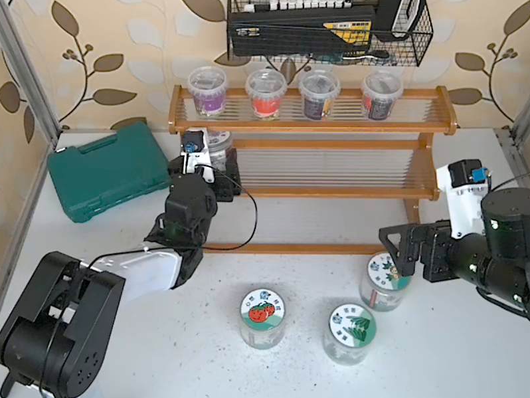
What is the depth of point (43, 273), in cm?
51.8
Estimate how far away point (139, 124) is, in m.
1.183
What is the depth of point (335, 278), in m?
0.975
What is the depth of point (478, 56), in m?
1.099
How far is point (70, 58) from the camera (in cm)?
110.2
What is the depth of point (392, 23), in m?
0.901
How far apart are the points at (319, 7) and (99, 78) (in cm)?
55.8
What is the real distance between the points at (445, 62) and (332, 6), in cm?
38.6
